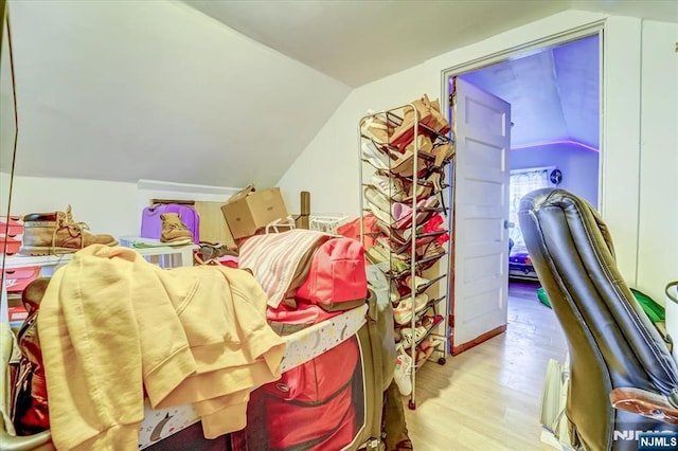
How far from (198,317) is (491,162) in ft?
8.04

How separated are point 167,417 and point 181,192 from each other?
2817mm

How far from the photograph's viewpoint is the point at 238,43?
76.8 inches

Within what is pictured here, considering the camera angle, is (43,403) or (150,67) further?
(150,67)

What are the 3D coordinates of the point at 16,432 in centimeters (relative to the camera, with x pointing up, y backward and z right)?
(-29, -40, -45)

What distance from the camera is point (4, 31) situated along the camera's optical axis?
0.38 m

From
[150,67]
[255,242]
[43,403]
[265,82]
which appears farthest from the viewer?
[265,82]

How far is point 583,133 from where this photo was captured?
4008 millimetres

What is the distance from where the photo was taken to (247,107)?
243 centimetres

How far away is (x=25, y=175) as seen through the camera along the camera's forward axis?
6.97ft

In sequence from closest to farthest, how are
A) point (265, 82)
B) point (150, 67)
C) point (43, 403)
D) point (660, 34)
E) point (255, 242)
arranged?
point (43, 403)
point (255, 242)
point (660, 34)
point (150, 67)
point (265, 82)

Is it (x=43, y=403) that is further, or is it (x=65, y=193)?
(x=65, y=193)

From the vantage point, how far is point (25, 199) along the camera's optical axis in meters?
2.12

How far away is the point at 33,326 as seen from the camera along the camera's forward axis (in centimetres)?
55

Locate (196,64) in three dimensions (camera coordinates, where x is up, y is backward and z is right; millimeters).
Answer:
(1102, -1958, -972)

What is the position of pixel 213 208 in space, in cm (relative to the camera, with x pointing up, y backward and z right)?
(19, -315, -138)

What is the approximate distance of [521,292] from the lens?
4.07 meters

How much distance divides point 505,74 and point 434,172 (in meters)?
1.57

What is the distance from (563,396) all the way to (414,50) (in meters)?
2.16

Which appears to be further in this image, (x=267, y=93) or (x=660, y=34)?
(x=267, y=93)

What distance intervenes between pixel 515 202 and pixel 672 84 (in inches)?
150

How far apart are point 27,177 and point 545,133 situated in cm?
602

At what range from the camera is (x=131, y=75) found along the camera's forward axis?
1852 mm
